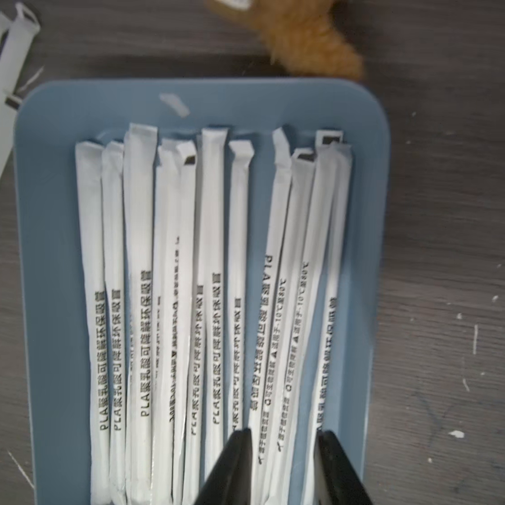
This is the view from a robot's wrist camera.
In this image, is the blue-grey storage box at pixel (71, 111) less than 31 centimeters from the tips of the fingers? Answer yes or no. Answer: Yes
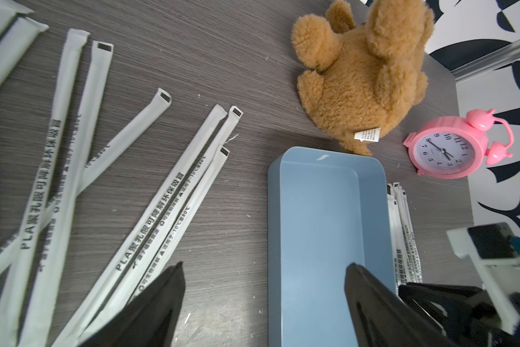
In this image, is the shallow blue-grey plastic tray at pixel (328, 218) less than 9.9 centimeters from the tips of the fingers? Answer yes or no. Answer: No
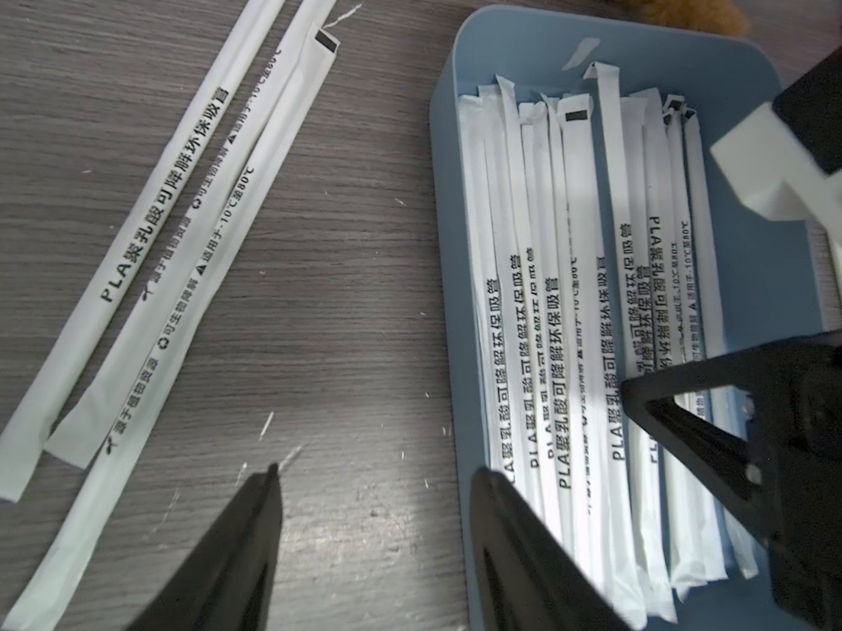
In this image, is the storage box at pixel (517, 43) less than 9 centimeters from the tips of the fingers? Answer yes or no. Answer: No
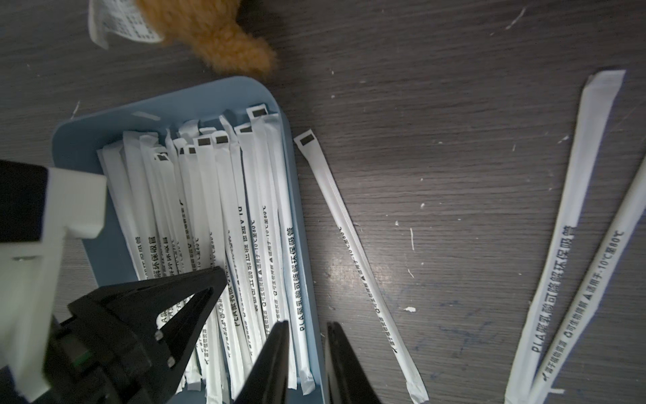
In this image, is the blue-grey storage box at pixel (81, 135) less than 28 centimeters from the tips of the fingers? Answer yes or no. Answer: Yes
